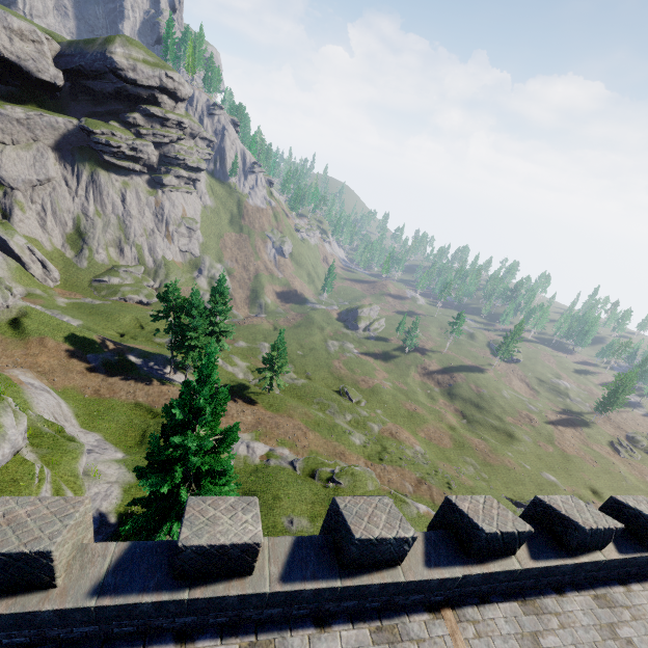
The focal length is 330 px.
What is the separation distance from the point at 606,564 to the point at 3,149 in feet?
283

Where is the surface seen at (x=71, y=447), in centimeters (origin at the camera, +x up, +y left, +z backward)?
(-770, 1576, -2069)

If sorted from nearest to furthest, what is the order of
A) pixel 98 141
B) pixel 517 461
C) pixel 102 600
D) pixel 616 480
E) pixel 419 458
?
pixel 102 600 < pixel 419 458 < pixel 517 461 < pixel 616 480 < pixel 98 141

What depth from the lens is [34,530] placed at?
16.5 feet

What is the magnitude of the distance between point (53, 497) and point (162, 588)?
2469 millimetres

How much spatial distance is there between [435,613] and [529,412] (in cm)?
7916

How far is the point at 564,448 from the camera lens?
63.6 meters

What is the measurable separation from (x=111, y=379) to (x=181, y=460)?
90.3 feet

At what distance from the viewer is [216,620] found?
5.91m

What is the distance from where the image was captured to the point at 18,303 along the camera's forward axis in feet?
120

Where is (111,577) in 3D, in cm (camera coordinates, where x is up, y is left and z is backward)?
(-415, 347, -541)

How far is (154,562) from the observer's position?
5.75 meters

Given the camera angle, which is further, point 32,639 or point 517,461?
point 517,461

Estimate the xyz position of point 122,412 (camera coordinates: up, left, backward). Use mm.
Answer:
(-9007, 20385, -33533)

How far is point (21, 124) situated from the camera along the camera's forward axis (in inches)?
2255

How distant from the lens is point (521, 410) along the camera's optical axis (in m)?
72.8

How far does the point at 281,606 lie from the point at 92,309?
62.3 m

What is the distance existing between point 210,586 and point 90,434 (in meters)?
29.5

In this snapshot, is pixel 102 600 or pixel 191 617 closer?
pixel 102 600

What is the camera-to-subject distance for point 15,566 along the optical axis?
4.74 metres

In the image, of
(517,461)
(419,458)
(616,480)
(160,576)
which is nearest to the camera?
(160,576)

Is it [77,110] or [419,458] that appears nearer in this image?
[419,458]

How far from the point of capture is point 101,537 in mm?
18470
